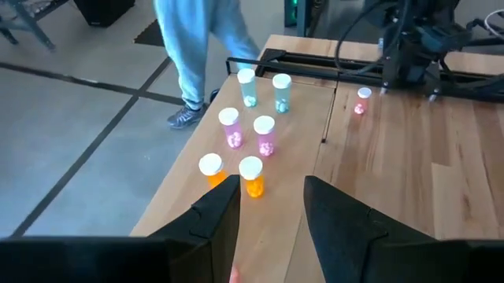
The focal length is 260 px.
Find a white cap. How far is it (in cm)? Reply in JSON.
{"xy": [250, 164], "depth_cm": 28.7}
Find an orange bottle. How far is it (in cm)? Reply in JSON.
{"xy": [210, 161], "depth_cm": 29.6}
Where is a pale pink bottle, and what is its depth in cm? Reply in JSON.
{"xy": [264, 122], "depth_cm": 32.3}
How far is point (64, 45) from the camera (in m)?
2.582
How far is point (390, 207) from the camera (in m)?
0.446
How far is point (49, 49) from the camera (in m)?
2.569
